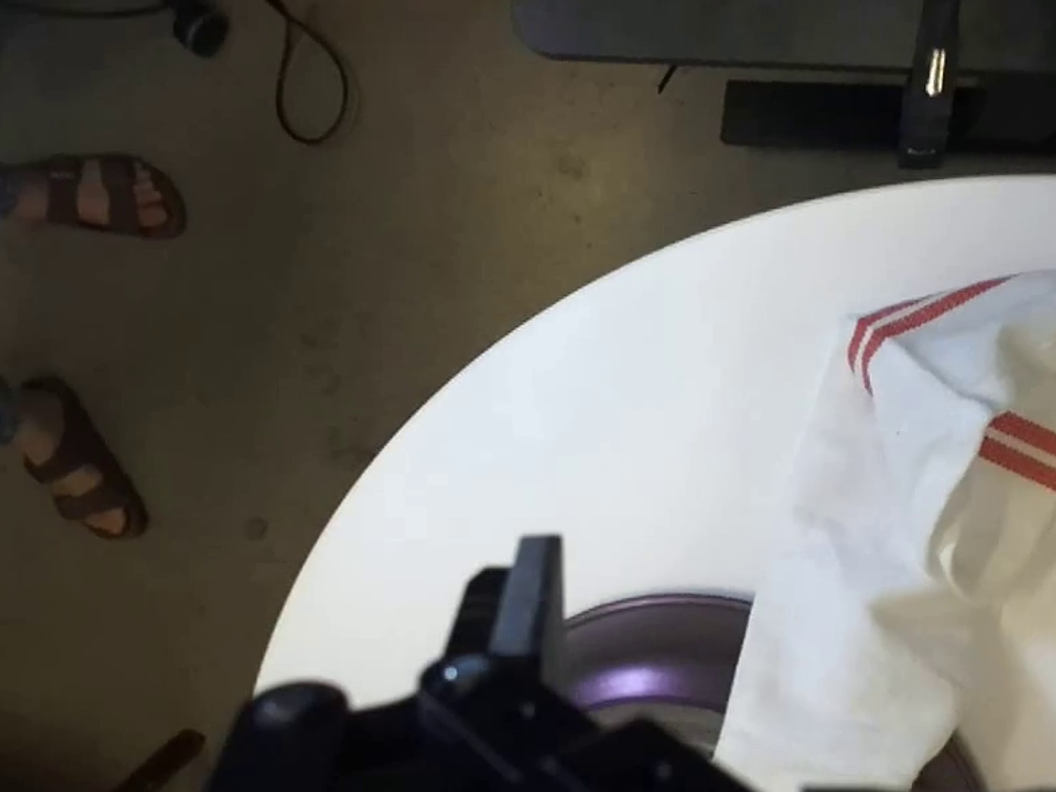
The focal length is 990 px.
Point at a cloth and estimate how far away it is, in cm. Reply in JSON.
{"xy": [957, 445], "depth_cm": 42.5}
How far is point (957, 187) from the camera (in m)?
0.485
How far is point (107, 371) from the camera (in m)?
1.614
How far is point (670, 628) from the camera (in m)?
0.535
